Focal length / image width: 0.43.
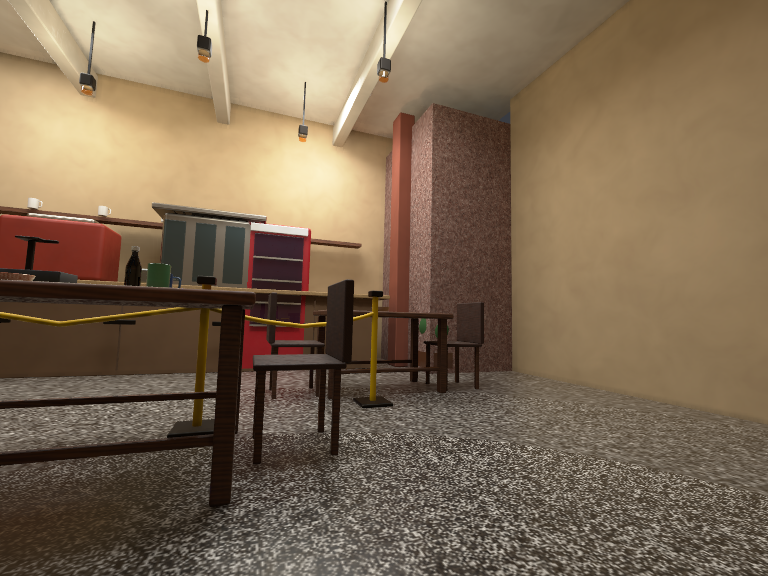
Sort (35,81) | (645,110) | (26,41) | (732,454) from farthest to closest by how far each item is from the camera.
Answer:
(35,81) → (26,41) → (645,110) → (732,454)

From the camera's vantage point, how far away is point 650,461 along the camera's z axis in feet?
5.722

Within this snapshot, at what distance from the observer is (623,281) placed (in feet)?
11.431

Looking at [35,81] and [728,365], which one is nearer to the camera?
[728,365]

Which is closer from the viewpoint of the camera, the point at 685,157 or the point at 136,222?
the point at 685,157

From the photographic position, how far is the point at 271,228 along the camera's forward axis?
173.18 inches

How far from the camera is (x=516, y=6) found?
3.687m

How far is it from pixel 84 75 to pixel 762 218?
6.497 m

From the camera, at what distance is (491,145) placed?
5039mm

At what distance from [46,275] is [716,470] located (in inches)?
120.54

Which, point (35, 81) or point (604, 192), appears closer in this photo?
point (604, 192)

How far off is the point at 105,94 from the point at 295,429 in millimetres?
5630

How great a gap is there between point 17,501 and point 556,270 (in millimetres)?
4642

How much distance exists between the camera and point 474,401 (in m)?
2.959

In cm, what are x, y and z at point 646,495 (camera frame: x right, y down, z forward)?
(104.3, 82.4, 139.3)

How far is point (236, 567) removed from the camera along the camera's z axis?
0.938 metres

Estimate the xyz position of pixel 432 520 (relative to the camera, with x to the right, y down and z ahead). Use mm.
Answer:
(163, 783, 1182)

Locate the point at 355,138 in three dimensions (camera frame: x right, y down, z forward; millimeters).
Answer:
(-502, -2636, 6184)

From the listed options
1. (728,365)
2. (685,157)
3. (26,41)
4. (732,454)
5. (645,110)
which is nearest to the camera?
(732,454)

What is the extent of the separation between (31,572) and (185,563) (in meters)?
0.373

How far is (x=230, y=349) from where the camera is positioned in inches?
50.43

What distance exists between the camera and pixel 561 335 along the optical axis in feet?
13.584

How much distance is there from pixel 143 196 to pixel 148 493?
4901 millimetres
